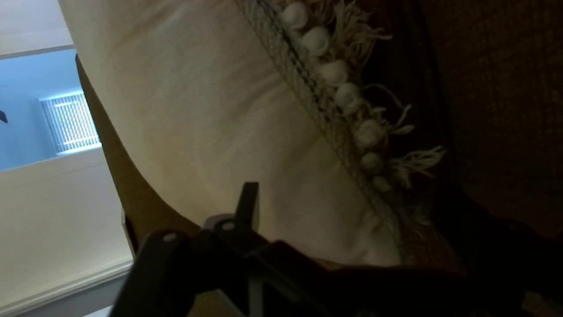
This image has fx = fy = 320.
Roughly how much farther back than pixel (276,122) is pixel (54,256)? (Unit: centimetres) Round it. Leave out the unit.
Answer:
210
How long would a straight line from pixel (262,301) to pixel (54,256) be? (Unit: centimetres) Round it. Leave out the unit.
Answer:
277
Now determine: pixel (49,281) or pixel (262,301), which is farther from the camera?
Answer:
pixel (49,281)
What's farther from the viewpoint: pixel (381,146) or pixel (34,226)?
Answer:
pixel (34,226)
